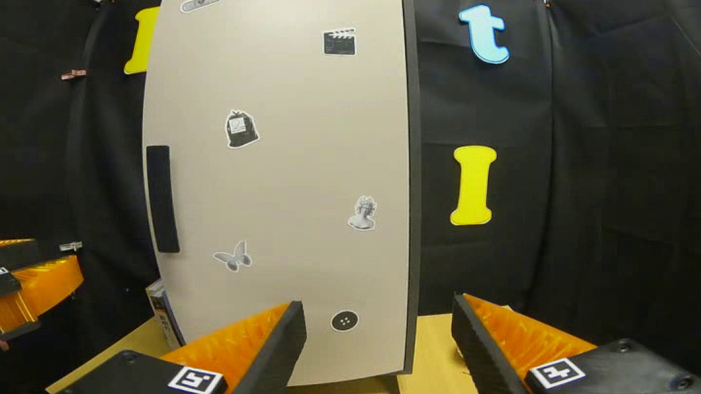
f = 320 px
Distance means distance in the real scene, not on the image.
Measure the spot at (x=535, y=65) to the spot at (x=145, y=272), straight line.
Answer:
Around 61.9 inches.
For this image, determine the depth of the spot at (x=535, y=65).
Answer:
Around 32.8 inches.
Quick sanity check: the spot at (x=456, y=126) more than 80 inches out from the camera?
Answer:
No.
